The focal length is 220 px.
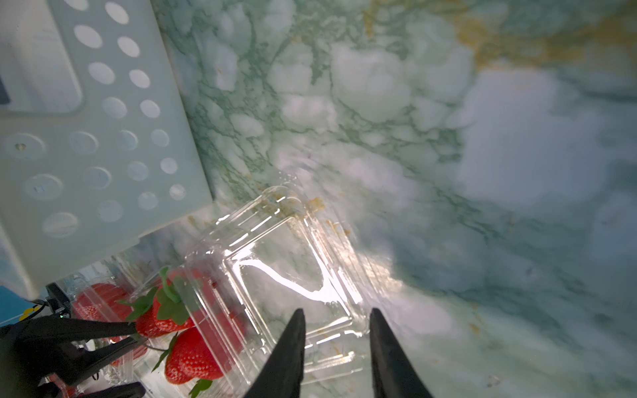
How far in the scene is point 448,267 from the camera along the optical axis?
94 millimetres

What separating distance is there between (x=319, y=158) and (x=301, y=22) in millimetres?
53

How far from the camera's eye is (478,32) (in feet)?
0.23

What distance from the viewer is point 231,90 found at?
0.386 ft

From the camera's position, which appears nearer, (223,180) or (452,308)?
(452,308)

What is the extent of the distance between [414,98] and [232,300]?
0.561 feet

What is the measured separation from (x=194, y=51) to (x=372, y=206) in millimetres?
123

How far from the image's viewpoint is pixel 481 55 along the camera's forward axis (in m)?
0.07

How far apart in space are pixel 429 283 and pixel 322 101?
0.292 feet

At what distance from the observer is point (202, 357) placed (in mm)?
164

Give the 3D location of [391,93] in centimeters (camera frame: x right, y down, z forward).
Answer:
(2.5, -3.7, 8.6)

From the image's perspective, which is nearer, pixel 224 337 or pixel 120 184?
pixel 120 184

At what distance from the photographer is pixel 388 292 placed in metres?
0.11

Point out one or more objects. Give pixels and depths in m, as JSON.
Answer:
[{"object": "open container", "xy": [285, 272], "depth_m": 0.135}]

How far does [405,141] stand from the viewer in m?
0.09

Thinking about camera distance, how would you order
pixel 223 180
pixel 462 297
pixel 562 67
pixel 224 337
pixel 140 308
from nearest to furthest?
pixel 562 67 < pixel 462 297 < pixel 223 180 < pixel 224 337 < pixel 140 308

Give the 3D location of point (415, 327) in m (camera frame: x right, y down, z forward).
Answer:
(0.043, 0.059, 0.108)

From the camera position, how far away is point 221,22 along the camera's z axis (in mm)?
110
